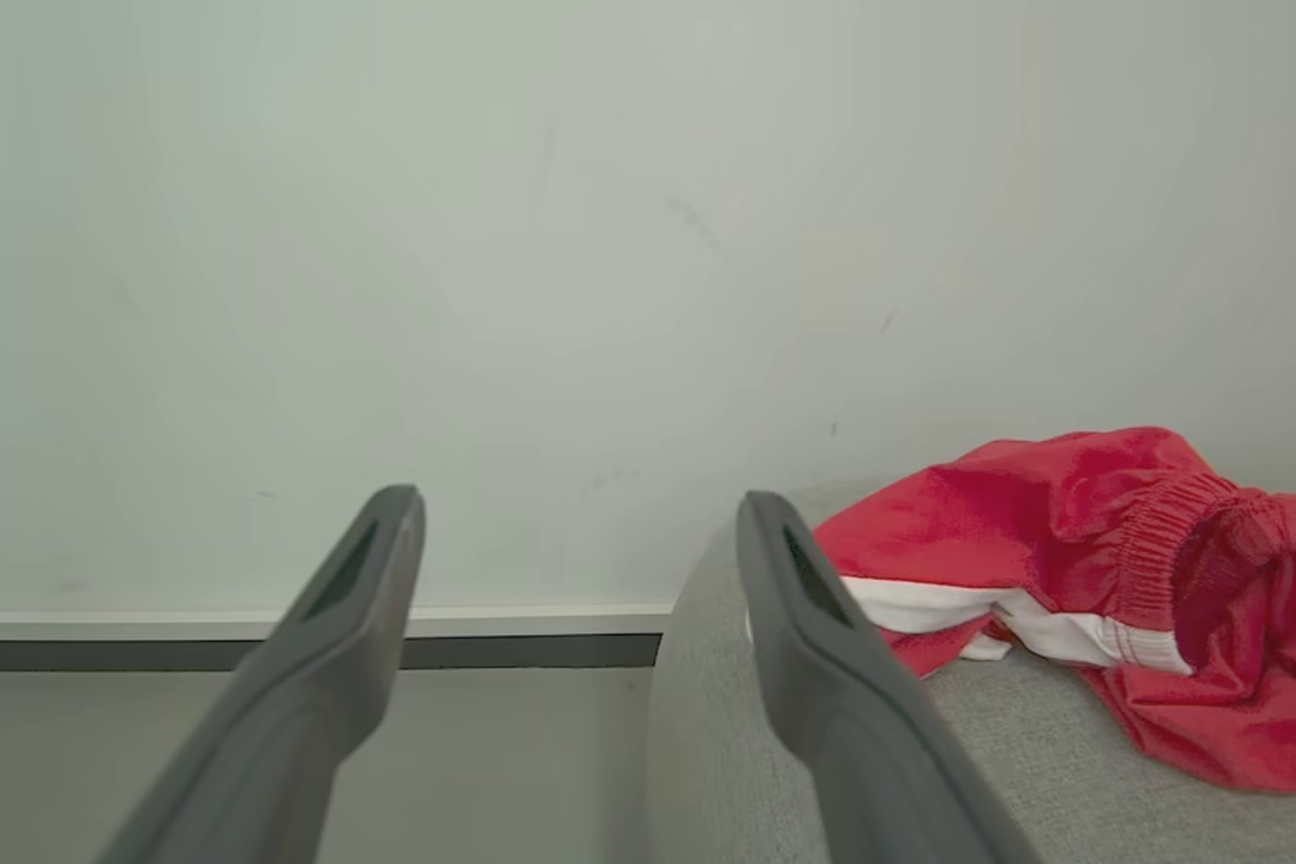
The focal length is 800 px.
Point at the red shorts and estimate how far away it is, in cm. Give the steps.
Position in the image: (1117, 578)
Opposite edges: (1128, 733), (1217, 476)
Apparent span = √((1217 − 1128)² + (733 − 476)²) = 272 px
Real span ≈ 8.6 cm
Depth = focal length × real span / apparent span = 800 × 8.6 / 272 = 25.3 cm
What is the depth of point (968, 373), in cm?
63.9
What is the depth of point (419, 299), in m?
0.607
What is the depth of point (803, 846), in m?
0.271
